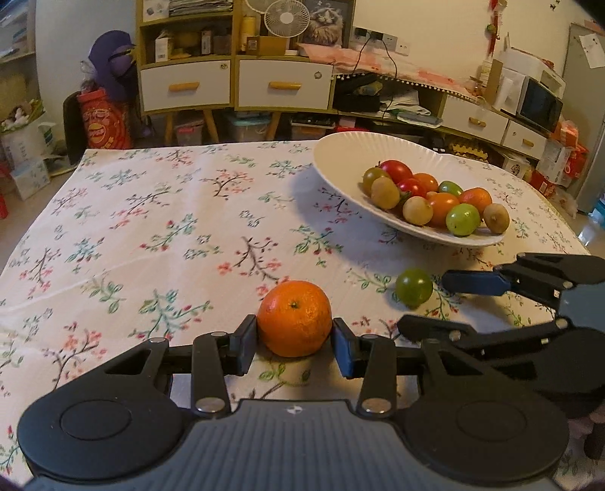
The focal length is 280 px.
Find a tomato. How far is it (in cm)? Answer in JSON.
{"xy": [414, 287], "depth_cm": 17.8}
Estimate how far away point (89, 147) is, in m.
0.994
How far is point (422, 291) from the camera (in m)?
0.177
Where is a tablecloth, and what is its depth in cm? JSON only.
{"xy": [151, 227], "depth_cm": 22.4}
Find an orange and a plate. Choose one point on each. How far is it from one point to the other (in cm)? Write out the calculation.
Orange: at (294, 317), depth ≈ 13.4 cm
Plate: at (340, 159), depth ≈ 28.2 cm
Difference in the image plane ≈ 14.2 cm
Depth difference = 28.2 - 13.4 = 14.8 cm
Straight-line distance = sqrt(difference in the image plane^2 + depth difference^2) = sqrt(14.2^2 + 14.8^2) = 20.5 cm
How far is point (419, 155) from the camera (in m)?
0.318
